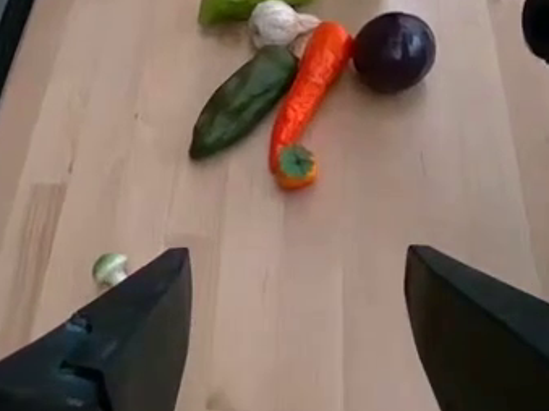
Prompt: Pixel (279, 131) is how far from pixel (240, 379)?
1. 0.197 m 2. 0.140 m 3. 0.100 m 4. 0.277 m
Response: 1

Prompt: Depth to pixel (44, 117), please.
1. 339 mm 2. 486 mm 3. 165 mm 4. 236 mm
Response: 2

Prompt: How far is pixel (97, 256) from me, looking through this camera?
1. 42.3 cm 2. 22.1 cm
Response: 1

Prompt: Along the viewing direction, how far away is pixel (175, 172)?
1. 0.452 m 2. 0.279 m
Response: 1

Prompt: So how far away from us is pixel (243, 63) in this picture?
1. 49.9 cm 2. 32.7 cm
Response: 1

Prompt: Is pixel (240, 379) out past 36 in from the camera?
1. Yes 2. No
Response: 2

